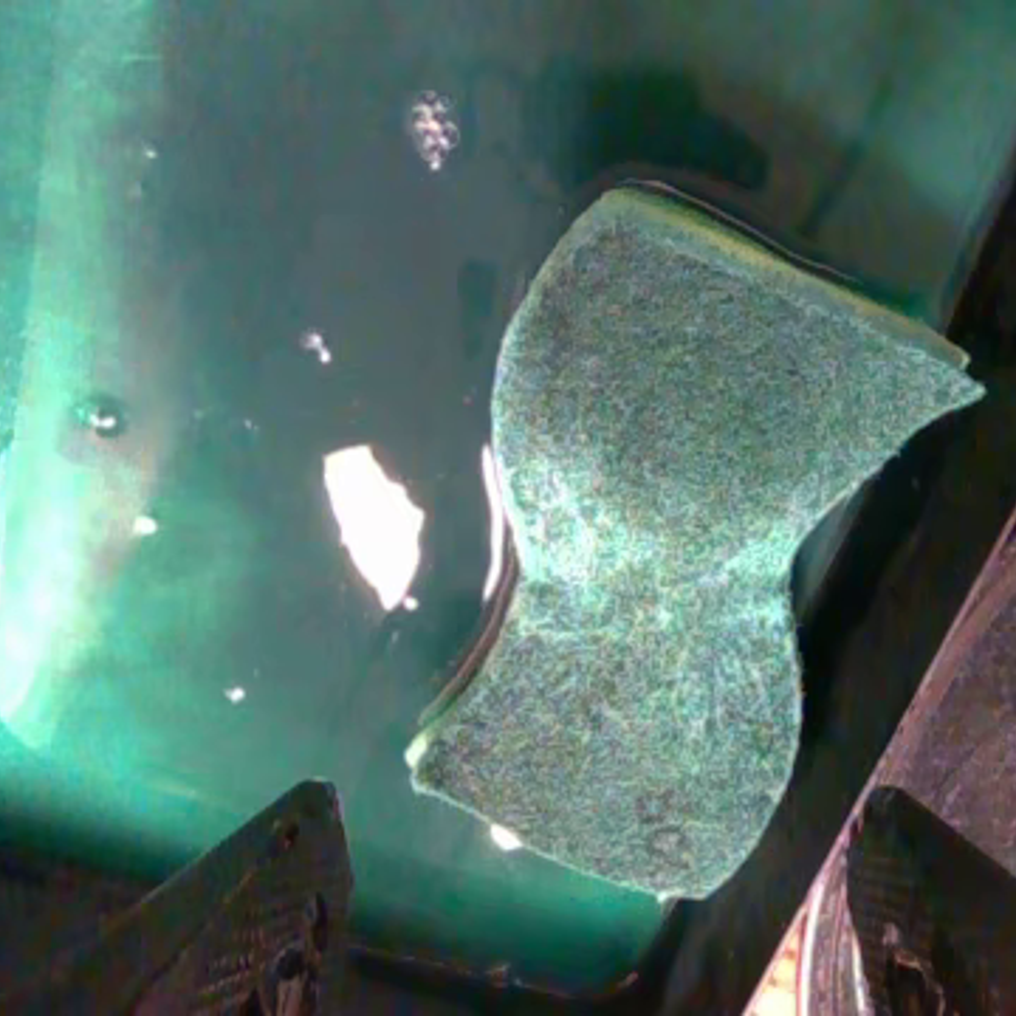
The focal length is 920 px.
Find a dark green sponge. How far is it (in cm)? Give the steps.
Pixel: (675, 537)
Opposite edges: (509, 834), (794, 264)
Size in pixels = √((794 - 509)² + (834 - 264)²) = 637 px
True size ≈ 11.3 cm
Depth = focal length × true size / size in pixels = 920 × 11.3 / 637 = 16.3 cm
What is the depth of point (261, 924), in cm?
7.3
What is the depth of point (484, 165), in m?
0.154
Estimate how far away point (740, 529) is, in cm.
15.2
